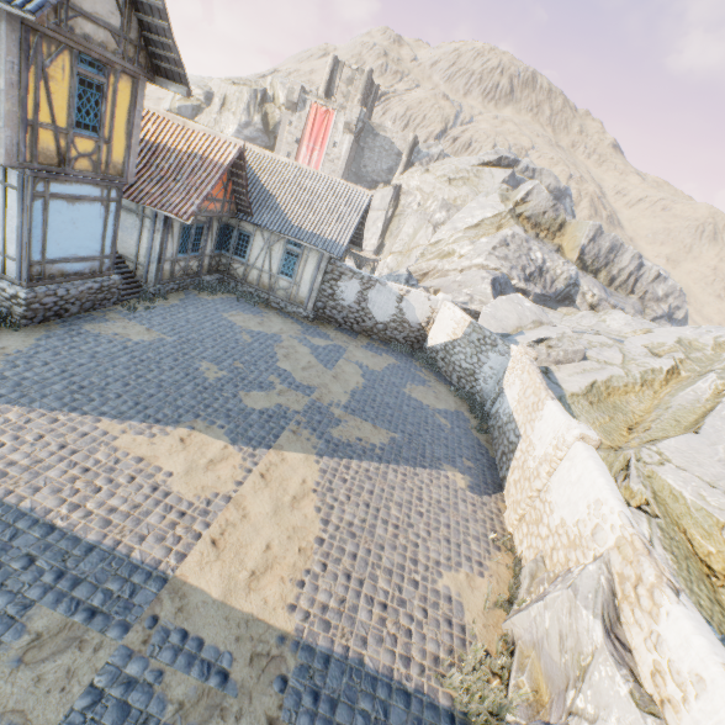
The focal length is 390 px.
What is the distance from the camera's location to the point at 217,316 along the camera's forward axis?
15.8m

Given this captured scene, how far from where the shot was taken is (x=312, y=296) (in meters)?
19.0

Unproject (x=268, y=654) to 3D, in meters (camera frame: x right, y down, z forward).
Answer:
(-1.36, 4.19, 5.71)

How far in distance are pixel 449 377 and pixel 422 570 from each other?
11538mm

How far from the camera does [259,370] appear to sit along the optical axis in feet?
42.8

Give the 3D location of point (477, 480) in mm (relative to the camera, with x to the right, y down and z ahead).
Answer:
(3429, 3490, 11769)

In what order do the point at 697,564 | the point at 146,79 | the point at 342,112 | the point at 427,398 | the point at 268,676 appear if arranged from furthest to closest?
the point at 342,112 > the point at 427,398 > the point at 146,79 > the point at 697,564 > the point at 268,676

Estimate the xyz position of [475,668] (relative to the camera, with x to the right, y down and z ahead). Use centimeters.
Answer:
(188, 509, 660)

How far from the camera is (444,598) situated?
762cm

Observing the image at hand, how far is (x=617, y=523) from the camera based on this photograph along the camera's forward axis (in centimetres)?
673

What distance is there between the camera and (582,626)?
5.83 metres

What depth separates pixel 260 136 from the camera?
49.3 metres

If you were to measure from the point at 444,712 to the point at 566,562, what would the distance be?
3464mm

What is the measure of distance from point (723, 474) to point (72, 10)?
1867 cm

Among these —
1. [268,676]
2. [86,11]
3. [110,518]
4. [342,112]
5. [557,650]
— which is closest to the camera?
[268,676]

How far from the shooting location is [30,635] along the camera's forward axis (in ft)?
16.3

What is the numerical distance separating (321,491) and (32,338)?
8.56 metres

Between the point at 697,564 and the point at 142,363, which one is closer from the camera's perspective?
the point at 697,564

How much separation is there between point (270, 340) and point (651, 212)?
87.4 meters

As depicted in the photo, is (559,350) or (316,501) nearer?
(316,501)

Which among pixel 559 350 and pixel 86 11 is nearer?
pixel 86 11

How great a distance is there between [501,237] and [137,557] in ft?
95.7

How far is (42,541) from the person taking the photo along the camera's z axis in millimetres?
5984
